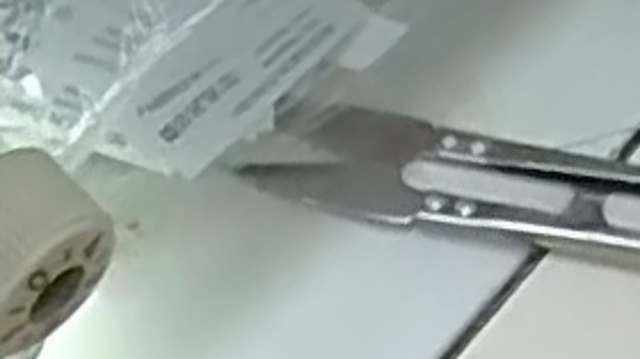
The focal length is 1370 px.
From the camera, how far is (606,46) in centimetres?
31.1

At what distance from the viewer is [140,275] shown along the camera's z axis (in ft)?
0.906

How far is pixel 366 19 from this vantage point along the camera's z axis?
297 millimetres

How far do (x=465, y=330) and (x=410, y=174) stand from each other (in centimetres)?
3.5

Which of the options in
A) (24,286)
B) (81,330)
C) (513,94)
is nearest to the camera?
(24,286)

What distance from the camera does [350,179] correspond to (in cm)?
28.6

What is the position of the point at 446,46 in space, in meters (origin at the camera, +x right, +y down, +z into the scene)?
(0.028, -0.029, 0.304)

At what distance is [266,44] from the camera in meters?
0.290

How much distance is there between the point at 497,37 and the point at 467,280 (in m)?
0.062

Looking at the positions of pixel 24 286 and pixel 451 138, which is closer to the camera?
pixel 24 286

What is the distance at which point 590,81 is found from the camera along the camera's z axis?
1.004 ft

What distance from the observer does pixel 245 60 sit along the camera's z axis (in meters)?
0.287

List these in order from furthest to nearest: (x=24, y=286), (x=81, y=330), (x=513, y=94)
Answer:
(x=513, y=94) > (x=81, y=330) > (x=24, y=286)

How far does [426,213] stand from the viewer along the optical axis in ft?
0.917

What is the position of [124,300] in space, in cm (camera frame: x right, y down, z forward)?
(-3.9, 2.4, 27.3)

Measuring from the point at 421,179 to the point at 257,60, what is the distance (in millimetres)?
42

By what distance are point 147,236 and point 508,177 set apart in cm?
7.6

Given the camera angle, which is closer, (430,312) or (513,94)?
(430,312)

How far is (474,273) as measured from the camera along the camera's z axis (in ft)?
0.910

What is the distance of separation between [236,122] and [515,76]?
6.6 centimetres

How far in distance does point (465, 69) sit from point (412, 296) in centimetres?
5.7

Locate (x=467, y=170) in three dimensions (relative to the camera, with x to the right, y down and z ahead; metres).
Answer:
(0.031, -0.002, 0.286)

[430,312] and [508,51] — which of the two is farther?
[508,51]
